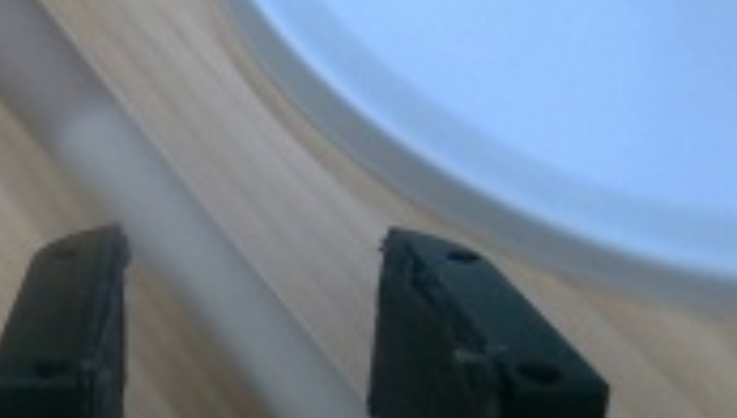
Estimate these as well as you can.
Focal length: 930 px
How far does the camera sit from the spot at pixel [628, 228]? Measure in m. about 0.169 meters
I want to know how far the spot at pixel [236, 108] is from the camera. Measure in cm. about 17.6 centimeters
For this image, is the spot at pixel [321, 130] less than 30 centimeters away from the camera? yes
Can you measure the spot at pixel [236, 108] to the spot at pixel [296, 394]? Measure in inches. about 2.3 inches
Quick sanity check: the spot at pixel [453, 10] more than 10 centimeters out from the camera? yes
